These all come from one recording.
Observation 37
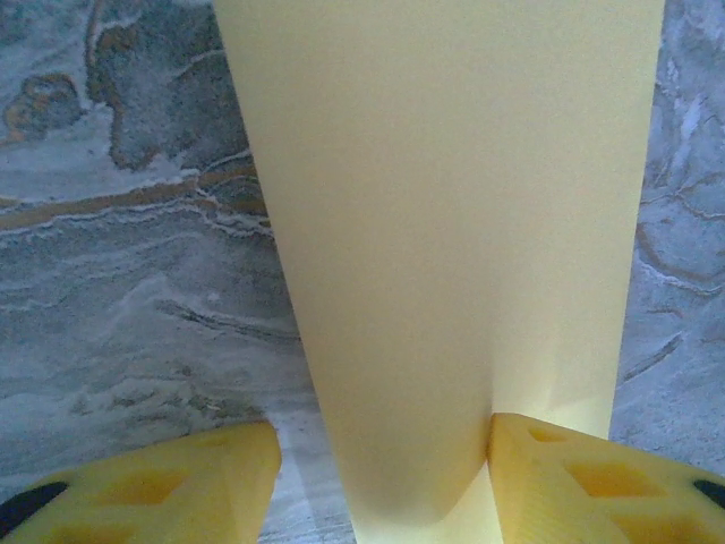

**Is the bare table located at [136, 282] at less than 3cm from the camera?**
no

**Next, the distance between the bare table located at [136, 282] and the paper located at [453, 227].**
~5.4cm

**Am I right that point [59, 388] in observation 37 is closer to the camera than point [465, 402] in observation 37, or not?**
yes

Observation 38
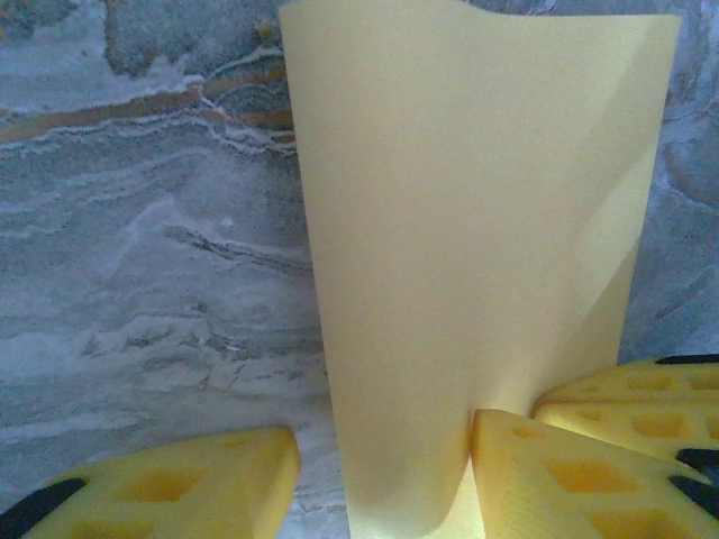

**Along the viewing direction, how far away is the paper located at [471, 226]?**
~8.3cm

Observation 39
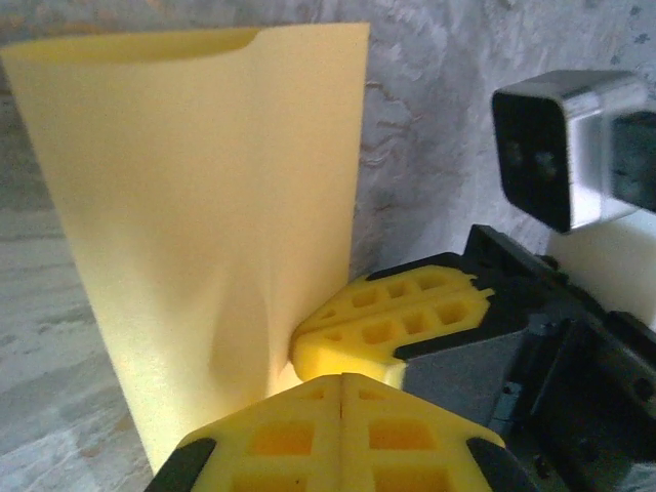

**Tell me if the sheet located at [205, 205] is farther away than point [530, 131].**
no

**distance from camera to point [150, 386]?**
~9.1cm

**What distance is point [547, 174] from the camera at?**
~11.9cm

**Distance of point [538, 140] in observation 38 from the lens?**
~8.5cm

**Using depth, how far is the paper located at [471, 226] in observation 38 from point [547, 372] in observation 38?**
~5.2cm

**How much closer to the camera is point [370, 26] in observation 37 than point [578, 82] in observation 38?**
2.2cm

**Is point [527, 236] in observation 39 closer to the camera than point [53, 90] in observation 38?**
no

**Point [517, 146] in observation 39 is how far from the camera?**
~12.9cm

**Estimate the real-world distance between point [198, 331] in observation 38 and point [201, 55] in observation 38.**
~4.3cm

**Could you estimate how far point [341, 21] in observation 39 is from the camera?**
~9.6cm

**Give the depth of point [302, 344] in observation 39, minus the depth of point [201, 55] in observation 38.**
6.8cm

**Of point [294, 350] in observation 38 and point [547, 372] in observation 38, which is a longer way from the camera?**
point [547, 372] in observation 38

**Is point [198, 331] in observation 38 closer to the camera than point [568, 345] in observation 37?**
yes

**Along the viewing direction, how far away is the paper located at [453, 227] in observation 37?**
~8.1cm

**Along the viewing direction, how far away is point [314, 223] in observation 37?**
~7.3cm

